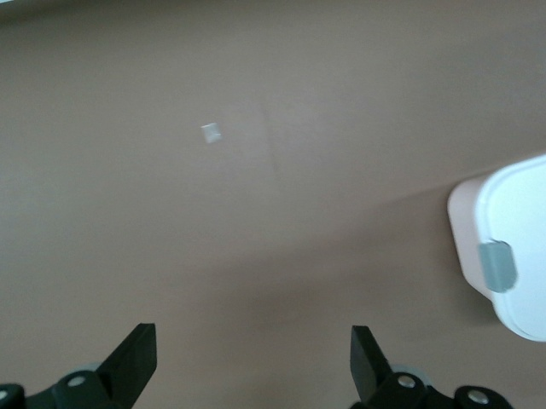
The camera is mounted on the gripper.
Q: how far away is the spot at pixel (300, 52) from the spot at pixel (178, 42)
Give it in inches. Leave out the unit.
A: 7.9
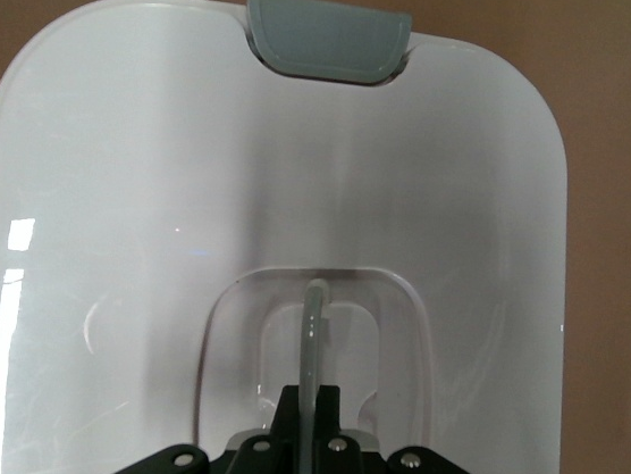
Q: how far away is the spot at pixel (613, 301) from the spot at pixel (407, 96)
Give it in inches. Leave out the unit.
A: 12.8
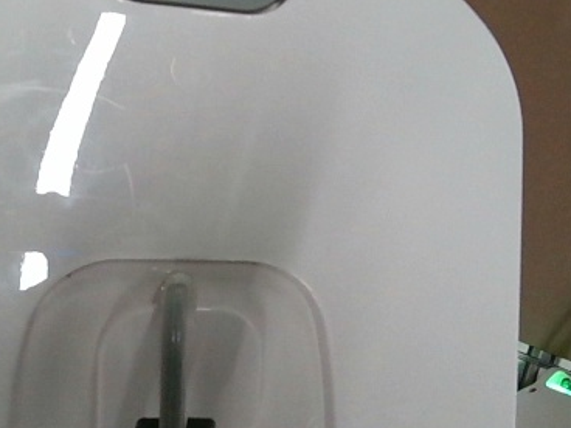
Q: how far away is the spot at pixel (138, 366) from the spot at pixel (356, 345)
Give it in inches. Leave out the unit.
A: 2.7
